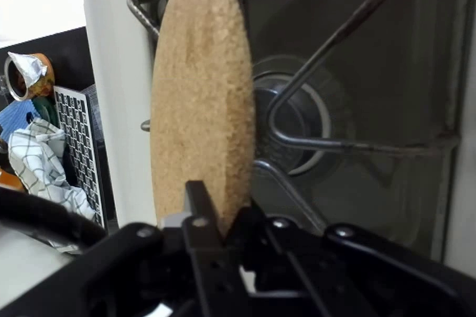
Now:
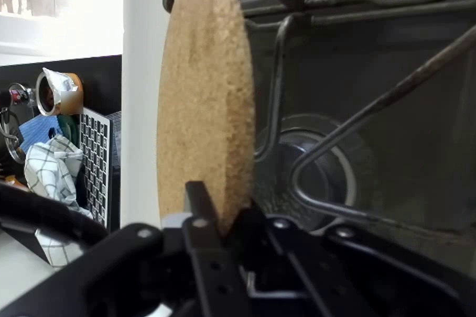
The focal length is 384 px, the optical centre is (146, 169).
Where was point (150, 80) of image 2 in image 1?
[118, 47]
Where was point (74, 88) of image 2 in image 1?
[43, 68]
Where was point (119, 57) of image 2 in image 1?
[83, 30]
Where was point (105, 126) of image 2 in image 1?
[82, 101]
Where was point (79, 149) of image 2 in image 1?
[60, 129]
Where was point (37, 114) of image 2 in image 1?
[11, 101]
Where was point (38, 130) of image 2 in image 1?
[15, 117]
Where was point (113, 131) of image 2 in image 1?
[90, 105]
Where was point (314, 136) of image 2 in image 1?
[284, 77]
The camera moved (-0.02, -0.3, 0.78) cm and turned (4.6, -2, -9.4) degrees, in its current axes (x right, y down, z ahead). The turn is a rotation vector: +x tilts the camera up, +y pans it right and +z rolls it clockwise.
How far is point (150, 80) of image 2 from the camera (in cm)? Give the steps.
In image 1: (118, 47)
Lens distortion: small
With the camera's turn undone = (118, 47) rotated by (-4.6, 2, 9.4) degrees = (149, 78)
Shift in y = 78 - 80 = -2 px, too small to triangulate
Depth by eye ≈ 35.8 cm
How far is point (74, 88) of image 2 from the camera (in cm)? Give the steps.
In image 1: (43, 68)
Lens distortion: small
With the camera's turn undone = (43, 68) rotated by (-4.6, 2, 9.4) degrees = (74, 87)
Shift in y = 87 - 88 = -1 px, too small to triangulate
Depth by eye ≈ 73.0 cm
